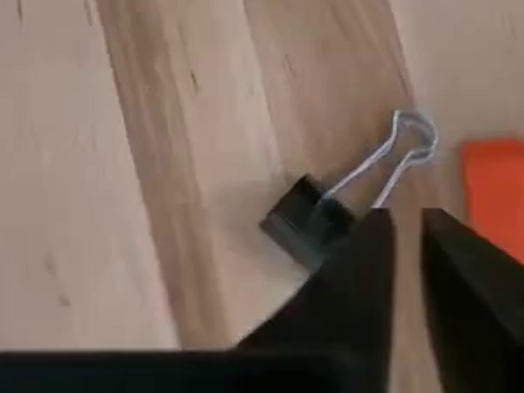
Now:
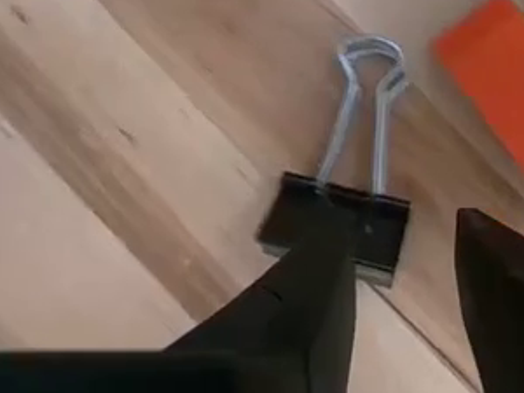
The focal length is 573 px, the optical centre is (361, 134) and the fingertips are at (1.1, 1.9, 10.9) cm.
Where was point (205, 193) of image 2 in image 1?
[229, 158]
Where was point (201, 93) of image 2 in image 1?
[274, 83]
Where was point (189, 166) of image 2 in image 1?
[230, 130]
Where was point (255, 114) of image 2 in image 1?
[306, 120]
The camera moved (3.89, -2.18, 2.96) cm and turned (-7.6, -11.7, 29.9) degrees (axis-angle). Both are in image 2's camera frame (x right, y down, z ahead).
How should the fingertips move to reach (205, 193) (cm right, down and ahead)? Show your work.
Match in image 1: (229, 158)
Lens distortion: small
Corrected for the turn = (229, 158) rotated by (7.6, 11.7, -29.9) degrees = (353, 117)
Parallax in x = 353 - 205 = 148 px
Pixels from centre = 353 - 361 = -8 px
Depth = (focal length · move right - pixels from centre · move ahead) / parallax = (573 · 3.89 - (-8) · 2.96) / 148 = (2228.97 - (-23.68)) / 148 = 2252.65 / 148 = 15.2 cm
Right of the camera = (x - centre x) · depth / focal length = (205 - 361) · 15.2 / 573 = -4.1 cm
Down from the camera = (y - centre y) · depth / focal length = (193 - 134) · 15.2 / 573 = 1.6 cm
From the fingertips = (right, down, depth) - fingertips = (-4.1, 1.6, 15.2) - (1.1, 1.9, 10.9) = (-5.2, -0.3, 4.3) cm
Is that point where the fingertips would close? no
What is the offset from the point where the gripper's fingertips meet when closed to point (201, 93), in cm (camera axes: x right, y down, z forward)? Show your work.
Match in image 1: (274, 83)
Lens distortion: small
Corrected for the turn = (274, 83) rotated by (7.6, 11.7, -29.9) degrees = (353, 30)
Parallax in x = 353 - 201 = 152 px
Pixels from centre = 353 - 361 = -8 px
Depth = (focal length · move right - pixels from centre · move ahead) / parallax = (573 · 3.89 - (-8) · 2.96) / 152 = (2228.97 - (-23.68)) / 152 = 2252.65 / 152 = 14.8 cm
Right of the camera = (x - centre x) · depth / focal length = (201 - 361) · 14.8 / 573 = -4.1 cm
Down from the camera = (y - centre y) · depth / focal length = (93 - 134) · 14.8 / 573 = -1.1 cm
From the fingertips = (right, down, depth) - fingertips = (-4.1, -1.1, 14.8) - (1.1, 1.9, 10.9) = (-5.2, -3.0, 3.9) cm
Is that point where the fingertips would close? no
